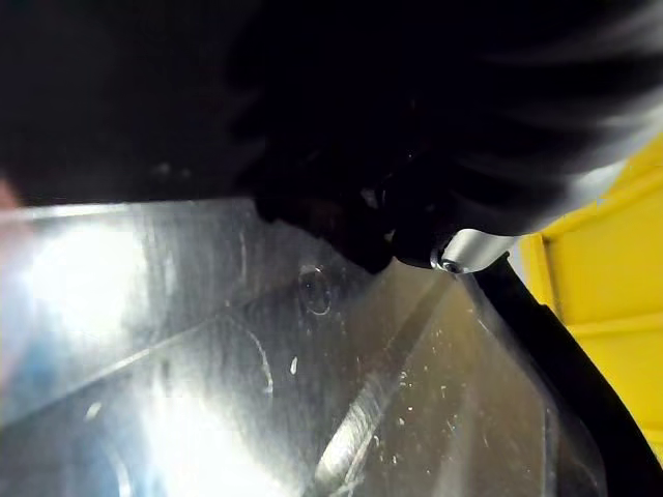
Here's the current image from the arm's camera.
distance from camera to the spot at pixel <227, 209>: 0.077 m
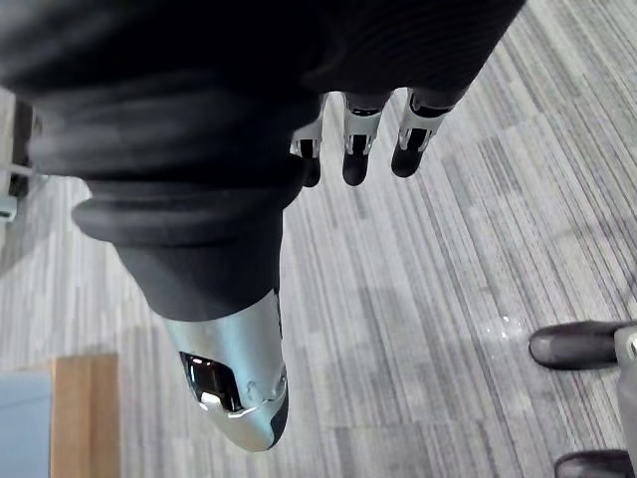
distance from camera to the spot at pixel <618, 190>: 0.487 m
